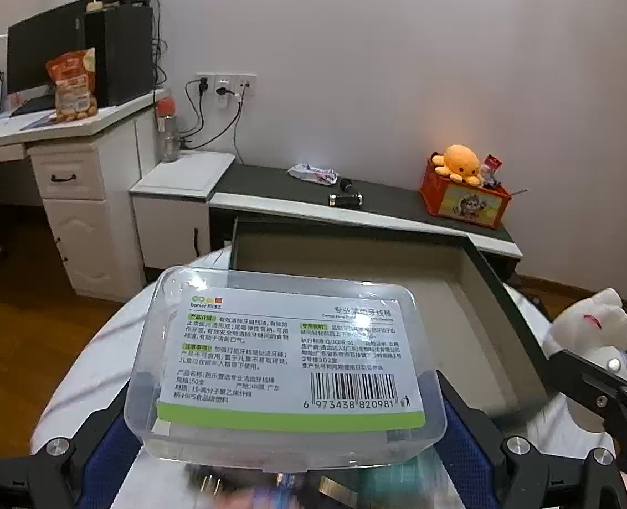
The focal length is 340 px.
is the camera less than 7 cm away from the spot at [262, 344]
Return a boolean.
False

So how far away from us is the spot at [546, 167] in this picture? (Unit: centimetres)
About 130.1 cm.

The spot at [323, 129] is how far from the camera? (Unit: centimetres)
The camera is 131.5 cm from the spot at [323, 129].

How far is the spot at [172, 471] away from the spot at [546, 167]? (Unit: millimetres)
They're about 1737 mm apart.

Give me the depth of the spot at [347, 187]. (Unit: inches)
The depth is 49.3 in.

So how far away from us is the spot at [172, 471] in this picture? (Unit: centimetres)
18.2 cm.

